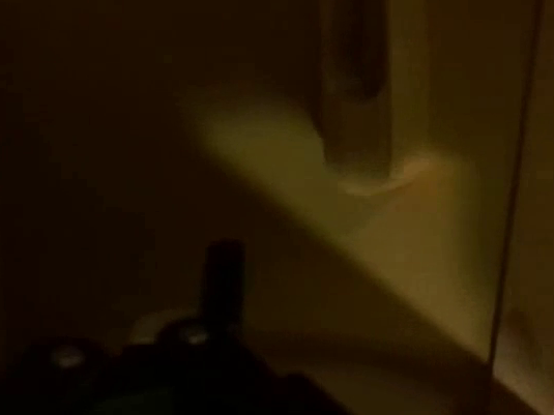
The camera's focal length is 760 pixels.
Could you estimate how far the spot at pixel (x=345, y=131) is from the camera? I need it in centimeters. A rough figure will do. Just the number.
23
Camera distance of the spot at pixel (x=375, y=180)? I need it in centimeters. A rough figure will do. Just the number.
23
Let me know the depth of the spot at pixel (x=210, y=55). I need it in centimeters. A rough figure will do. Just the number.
27
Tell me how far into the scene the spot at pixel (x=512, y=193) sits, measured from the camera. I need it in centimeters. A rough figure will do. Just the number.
21
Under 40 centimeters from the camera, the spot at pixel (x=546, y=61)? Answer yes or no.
Yes
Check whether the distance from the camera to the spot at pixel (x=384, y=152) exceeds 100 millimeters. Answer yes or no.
Yes
